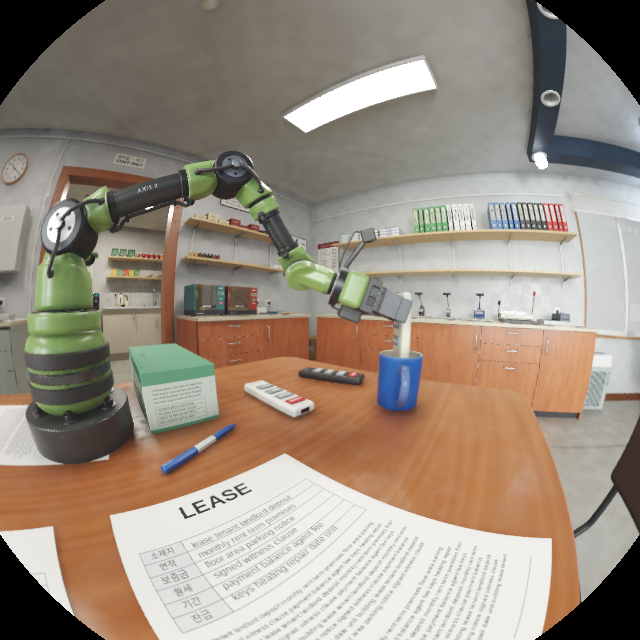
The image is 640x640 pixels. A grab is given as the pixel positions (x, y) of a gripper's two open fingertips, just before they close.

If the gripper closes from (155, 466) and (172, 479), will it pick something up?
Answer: No

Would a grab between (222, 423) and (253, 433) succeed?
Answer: No

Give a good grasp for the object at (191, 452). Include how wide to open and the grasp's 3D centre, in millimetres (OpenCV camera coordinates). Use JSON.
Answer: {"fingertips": [[187, 441], [216, 457]], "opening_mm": 56, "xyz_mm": [-145, 157, 227]}

